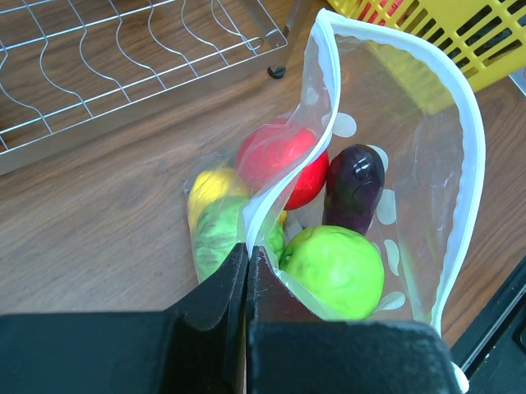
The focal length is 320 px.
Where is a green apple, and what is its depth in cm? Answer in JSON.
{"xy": [333, 272], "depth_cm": 21.9}
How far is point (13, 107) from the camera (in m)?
0.33
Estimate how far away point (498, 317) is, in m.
0.41
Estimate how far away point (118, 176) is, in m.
0.34
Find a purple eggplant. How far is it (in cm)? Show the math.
Position in the image: (353, 185)
Opposite edges: (326, 180), (381, 194)
Size in pixels = √((381 − 326)² + (194 − 180)²) = 57 px
Physical size ≈ 4.5 cm
Depth = focal length × physical size / size in pixels = 320 × 4.5 / 57 = 25.3 cm
